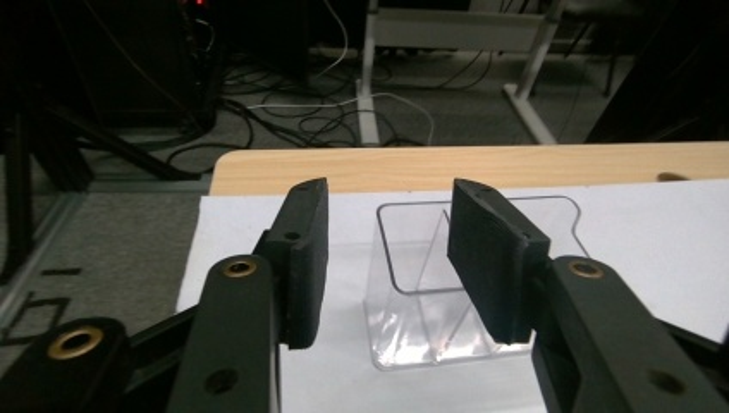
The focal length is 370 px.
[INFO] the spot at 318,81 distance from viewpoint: 176.4 centimetres.
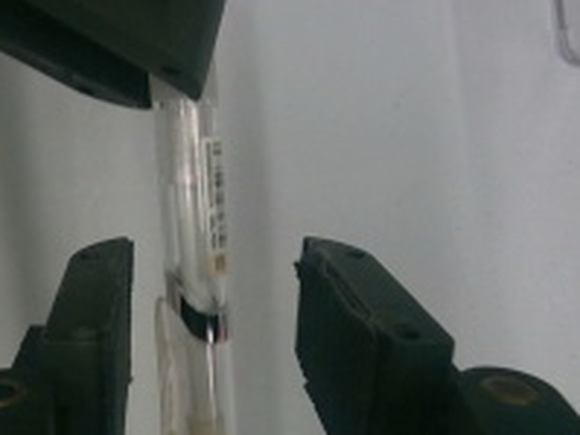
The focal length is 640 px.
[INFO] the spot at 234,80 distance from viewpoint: 20.5 centimetres.
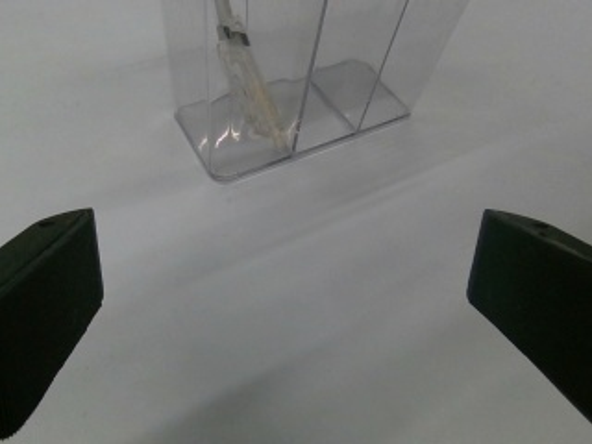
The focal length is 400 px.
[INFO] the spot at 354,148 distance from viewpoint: 22.0 centimetres.
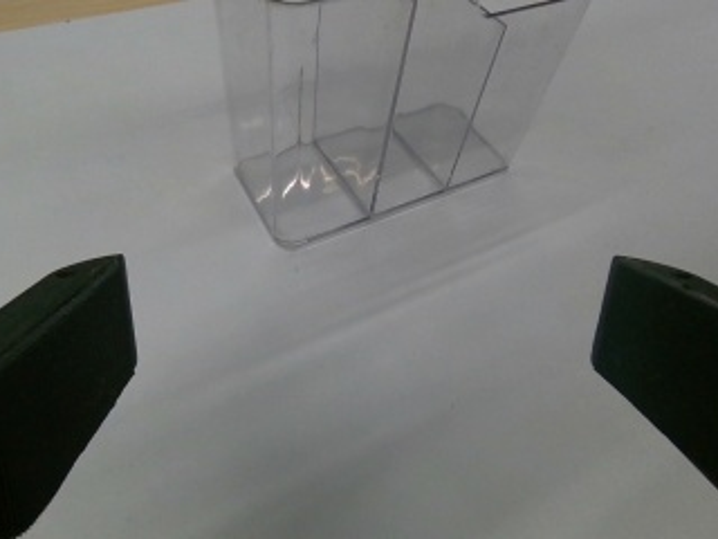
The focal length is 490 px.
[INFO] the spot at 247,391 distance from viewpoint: 16.6 centimetres.
